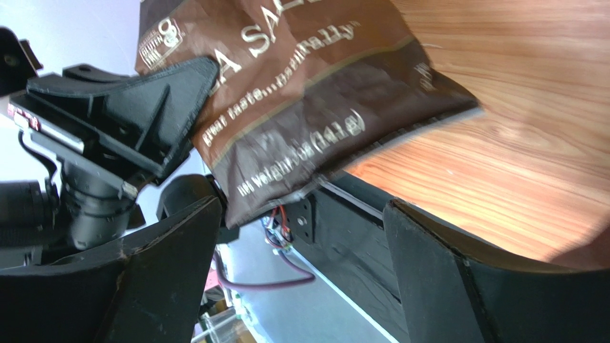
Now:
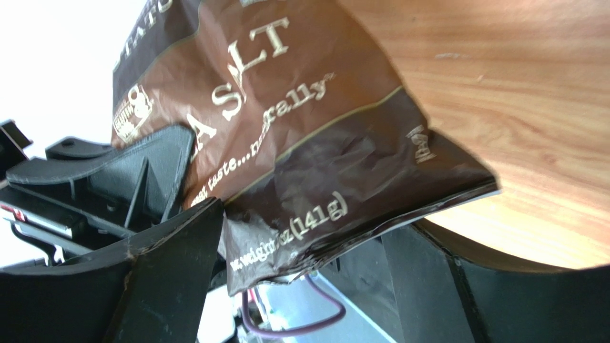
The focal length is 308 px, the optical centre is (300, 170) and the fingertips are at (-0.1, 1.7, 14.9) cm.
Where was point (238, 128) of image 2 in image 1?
[262, 65]
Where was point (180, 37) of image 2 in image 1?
out of view
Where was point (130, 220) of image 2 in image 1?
[141, 144]
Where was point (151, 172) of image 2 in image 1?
[169, 101]
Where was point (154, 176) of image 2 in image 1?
[172, 105]
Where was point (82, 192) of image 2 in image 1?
[96, 112]
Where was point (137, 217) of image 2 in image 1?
[147, 144]
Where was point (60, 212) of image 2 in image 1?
[75, 126]
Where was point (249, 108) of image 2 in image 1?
[278, 46]
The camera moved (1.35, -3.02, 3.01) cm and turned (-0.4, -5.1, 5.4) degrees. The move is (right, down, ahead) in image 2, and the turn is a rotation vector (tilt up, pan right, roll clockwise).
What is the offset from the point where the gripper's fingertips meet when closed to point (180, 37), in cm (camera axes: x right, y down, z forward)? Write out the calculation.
Same point in image 1: out of view, so can't triangulate
Estimated depth ≈ 16.0 cm
Right of the camera = (x − centre x) × depth ÷ focal length = (180 − 300) × 16.0 ÷ 308 = -6.2 cm
Down from the camera = (y − centre y) × depth ÷ focal length = (37 − 170) × 16.0 ÷ 308 = -6.9 cm
From the fingertips = (right, down, depth) − fingertips = (-6.2, -6.9, 16.0) − (-0.1, 1.7, 14.9) = (-6.1, -8.6, 1.1) cm
Between the fingers? no
